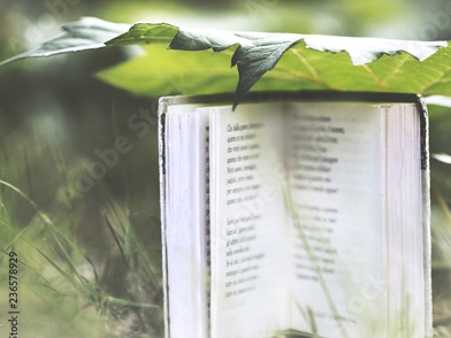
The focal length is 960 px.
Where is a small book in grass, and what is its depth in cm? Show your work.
Location: (295, 217)
Endpoints: (163, 215), (428, 220)
Size in pixels = √((428 - 163)² + (220 - 215)²) = 265 px
Actual size ≈ 17.5 cm
Depth = focal length × actual size / size in pixels = 960 × 17.5 / 265 = 63.4 cm
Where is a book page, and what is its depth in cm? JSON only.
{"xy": [338, 221], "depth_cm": 64.7}
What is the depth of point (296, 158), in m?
0.670
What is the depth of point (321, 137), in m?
0.651
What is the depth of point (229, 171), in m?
0.625
